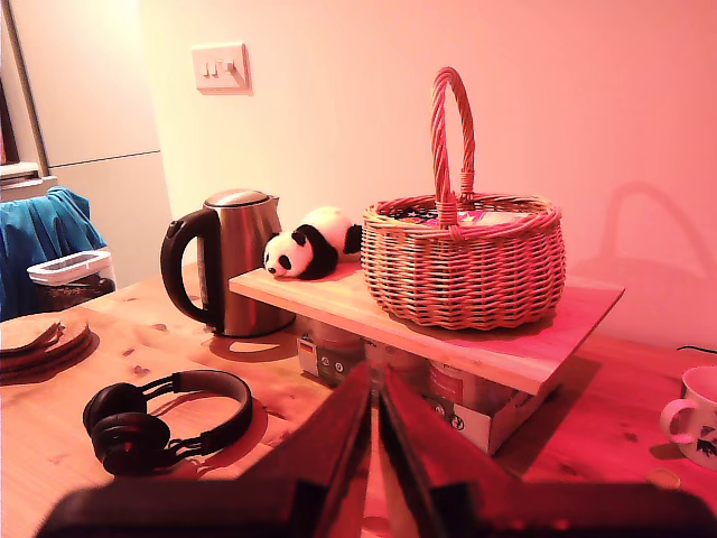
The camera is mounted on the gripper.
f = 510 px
Question: hey which is further back, the surface at 262,386 or the surface at 110,256
Answer: surface at 110,256

Question: Estimate the distance from the camera to the arched handle located at 439,126. Use cm.
Answer: 49.0

Question: The surface at 348,331 — depth? Use cm.
Answer: 66.1

